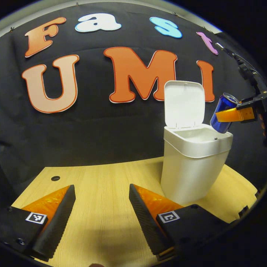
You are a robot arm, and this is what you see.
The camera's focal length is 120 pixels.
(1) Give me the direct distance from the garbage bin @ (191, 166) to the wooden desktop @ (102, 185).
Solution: 15.4 inches.
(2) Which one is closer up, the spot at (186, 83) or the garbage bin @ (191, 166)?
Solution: The garbage bin @ (191, 166).
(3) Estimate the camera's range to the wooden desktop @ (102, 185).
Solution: 18.9 inches.
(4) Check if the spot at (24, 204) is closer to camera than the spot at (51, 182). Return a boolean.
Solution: True
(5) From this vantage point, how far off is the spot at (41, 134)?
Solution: 18.2 inches.
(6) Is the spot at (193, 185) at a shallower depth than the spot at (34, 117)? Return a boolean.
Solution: True
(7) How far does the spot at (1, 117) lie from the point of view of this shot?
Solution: 12.4 inches.
